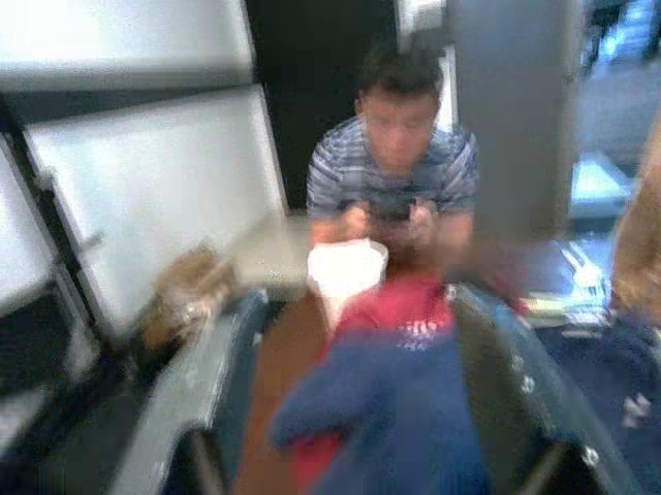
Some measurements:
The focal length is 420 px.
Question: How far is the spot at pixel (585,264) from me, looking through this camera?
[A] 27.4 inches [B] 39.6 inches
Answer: [A]

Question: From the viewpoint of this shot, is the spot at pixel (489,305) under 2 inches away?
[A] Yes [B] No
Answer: [B]

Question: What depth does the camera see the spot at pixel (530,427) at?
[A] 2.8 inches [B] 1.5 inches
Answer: [A]

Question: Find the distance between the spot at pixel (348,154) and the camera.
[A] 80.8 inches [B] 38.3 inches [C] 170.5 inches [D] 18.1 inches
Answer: [B]

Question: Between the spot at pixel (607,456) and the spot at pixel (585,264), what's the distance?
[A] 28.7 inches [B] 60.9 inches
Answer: [A]

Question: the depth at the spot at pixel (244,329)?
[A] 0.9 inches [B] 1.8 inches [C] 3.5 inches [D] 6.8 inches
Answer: [C]

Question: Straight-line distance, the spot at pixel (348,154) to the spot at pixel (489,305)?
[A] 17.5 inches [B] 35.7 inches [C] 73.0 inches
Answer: [B]

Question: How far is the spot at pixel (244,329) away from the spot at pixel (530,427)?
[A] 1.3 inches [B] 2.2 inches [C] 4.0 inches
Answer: [B]

